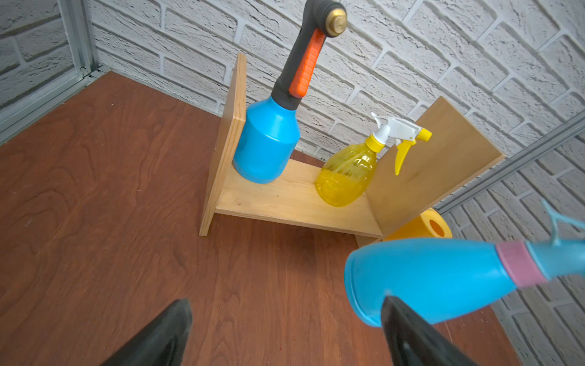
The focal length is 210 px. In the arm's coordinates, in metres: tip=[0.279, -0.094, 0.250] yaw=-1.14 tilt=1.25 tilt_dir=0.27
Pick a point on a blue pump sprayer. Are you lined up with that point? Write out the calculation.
Blue pump sprayer: pixel (448, 276)
Going straight down, the gripper lands at: (203, 359)
Error right in the picture ≈ 0.144 m
Error up in the picture ≈ 0.035 m
Picture right, in the arm's axes = (cos(yaw), sin(yaw)) = (cos(-1.14), sin(-1.14)) = (0.418, -0.909)
Picture up, in the arm's axes = (-sin(yaw), cos(yaw)) = (0.909, 0.418)
Move = error right × picture right + error up × picture up = 0.144 × (0.418, -0.909) + 0.035 × (0.909, 0.418) = (0.092, -0.116) m
New position = tip + move = (0.279, -0.094) + (0.092, -0.116) = (0.371, -0.210) m
Distance to move = √(0.092² + (-0.116)²) = 0.148 m
Lined up (within 0.02 m)? 0.148 ≥ 0.02, so no
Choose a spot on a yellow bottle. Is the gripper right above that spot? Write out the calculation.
Yellow bottle: pixel (348, 170)
Going straight down, the gripper lands at: (203, 359)
Error right in the picture ≈ 0.159 m
Error up in the picture ≈ 0.239 m
Picture right, in the arm's axes = (cos(yaw), sin(yaw)) = (cos(-1.14), sin(-1.14)) = (0.418, -0.909)
Picture up, in the arm's axes = (-sin(yaw), cos(yaw)) = (0.909, 0.418)
Move = error right × picture right + error up × picture up = 0.159 × (0.418, -0.909) + 0.239 × (0.909, 0.418) = (0.284, -0.045) m
New position = tip + move = (0.279, -0.094) + (0.284, -0.045) = (0.563, -0.139) m
Distance to move = √(0.284² + (-0.045)²) = 0.288 m
Lined up (within 0.02 m)? 0.288 ≥ 0.02, so no
